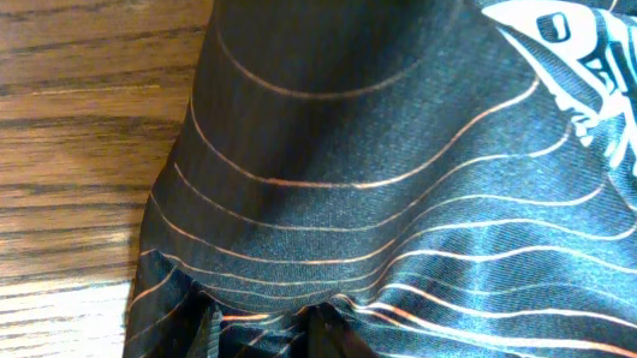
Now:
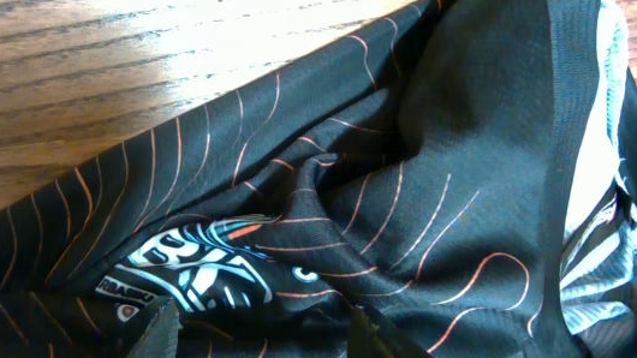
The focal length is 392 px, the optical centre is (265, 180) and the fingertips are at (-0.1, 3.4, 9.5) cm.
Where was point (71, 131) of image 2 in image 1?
[170, 73]
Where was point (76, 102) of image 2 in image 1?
[181, 33]
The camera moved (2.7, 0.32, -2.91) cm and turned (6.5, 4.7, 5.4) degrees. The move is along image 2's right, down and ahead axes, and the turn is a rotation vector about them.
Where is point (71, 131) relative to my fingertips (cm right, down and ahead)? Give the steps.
Match in image 1: (170, 73)
Lens distortion: small
Without the rotation = (170, 73) rotated by (-6.5, -4.7, -5.4) degrees = (130, 128)
Shift in x = 130 − 71 = 59 px
Pixels from centre = 130 − 265 = -135 px
Depth = (focal length × move right − pixels from centre × move ahead) ÷ shift = (392 × 2.7 − (-135) × (-2.91)) ÷ 59 = (1058.4 − 392.85) ÷ 59 = 665.55 ÷ 59 = 11.3 cm
Right of the camera = (x − centre x) × depth ÷ focal length = (71 − 265) × 11.3 ÷ 392 = -5.6 cm
Down from the camera = (y − centre y) × depth ÷ focal length = (131 − 180) × 11.3 ÷ 392 = -1.4 cm
From the fingertips = (right, down, depth) − fingertips = (-5.6, -1.4, 11.3) − (-0.1, 3.4, 9.5) = (-5.5, -4.8, 1.8) cm
Would closing now pinch that exact spot? no
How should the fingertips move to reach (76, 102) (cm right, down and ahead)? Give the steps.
Match in image 1: (181, 33)
Lens distortion: small
Without the rotation = (181, 33) rotated by (-6.5, -4.7, -5.4) degrees = (139, 89)
Shift in x = 139 − 76 = 63 px
Pixels from centre = 139 − 265 = -126 px
Depth = (focal length × move right − pixels from centre × move ahead) ÷ shift = (392 × 2.7 − (-126) × (-2.91)) ÷ 63 = (1058.4 − 366.66) ÷ 63 = 691.74 ÷ 63 = 11.0 cm
Right of the camera = (x − centre x) × depth ÷ focal length = (76 − 265) × 11.0 ÷ 392 = -5.3 cm
Down from the camera = (y − centre y) × depth ÷ focal length = (102 − 180) × 11.0 ÷ 392 = -2.2 cm
From the fingertips = (right, down, depth) − fingertips = (-5.3, -2.2, 11.0) − (-0.1, 3.4, 9.5) = (-5.2, -5.6, 1.5) cm
Would closing now pinch that exact spot? no
